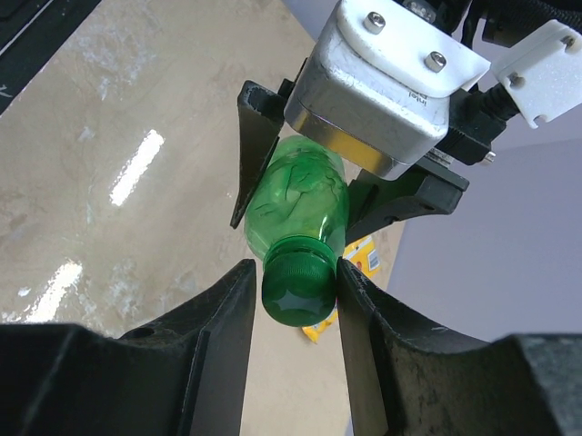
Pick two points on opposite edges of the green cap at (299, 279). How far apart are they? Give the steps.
True span ~ 3.7 cm
Edges: (299, 236), (299, 326)
Span in pixels = 326 - 236 = 90 px
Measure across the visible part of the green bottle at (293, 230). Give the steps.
True span ~ 5.2 cm
Edges: (244, 224), (345, 237)
Span in pixels = sqrt((345 - 244)**2 + (237 - 224)**2) = 102 px
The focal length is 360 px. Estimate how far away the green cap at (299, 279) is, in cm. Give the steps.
Distance = focal length * true span / span in pixels = 360 * 3.7 / 90 = 14.8 cm
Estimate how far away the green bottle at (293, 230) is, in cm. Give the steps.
Distance = focal length * true span / span in pixels = 360 * 5.2 / 102 = 18.4 cm
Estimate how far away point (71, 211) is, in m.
0.397
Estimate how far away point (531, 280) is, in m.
0.620
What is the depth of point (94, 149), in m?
0.415
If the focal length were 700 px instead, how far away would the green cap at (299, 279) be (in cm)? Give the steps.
Distance = focal length * true span / span in pixels = 700 * 3.7 / 90 = 28.8 cm
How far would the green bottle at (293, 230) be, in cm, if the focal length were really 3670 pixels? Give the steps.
Distance = focal length * true span / span in pixels = 3670 * 5.2 / 102 = 187.1 cm
